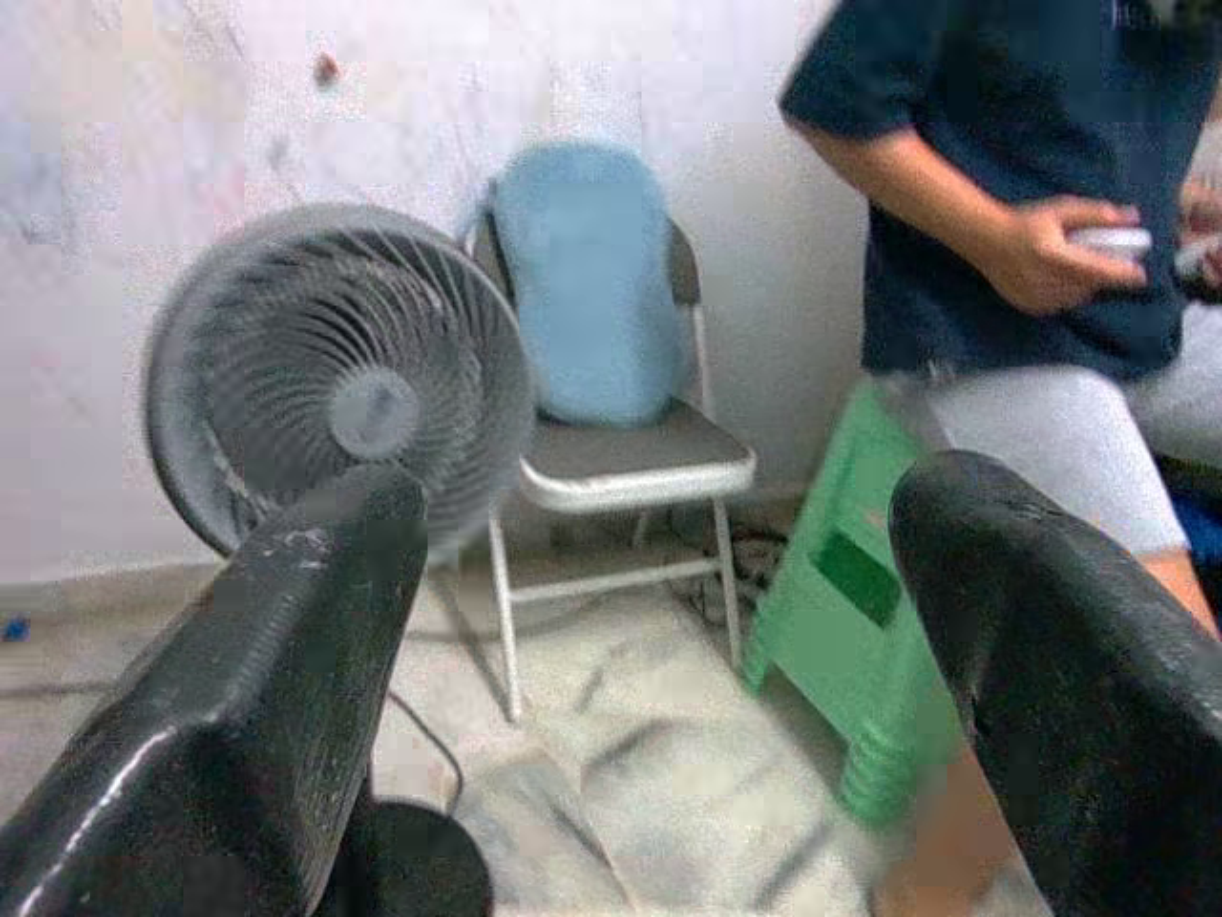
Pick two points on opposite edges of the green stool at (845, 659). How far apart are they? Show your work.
Real span ≈ 46.2 cm
Opposite edges: (819, 478), (870, 824)
Span in pixels = √((870 - 819)² + (824 - 478)²) = 350 px
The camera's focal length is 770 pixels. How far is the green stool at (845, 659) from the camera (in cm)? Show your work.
Depth = focal length × real span / span in pixels = 770 × 46.2 / 350 = 101.6 cm
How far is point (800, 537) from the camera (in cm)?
111.5
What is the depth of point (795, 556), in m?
1.13
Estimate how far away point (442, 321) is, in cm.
57.8
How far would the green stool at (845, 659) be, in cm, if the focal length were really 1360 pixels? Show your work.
Depth = focal length × real span / span in pixels = 1360 × 46.2 / 350 = 179.5 cm
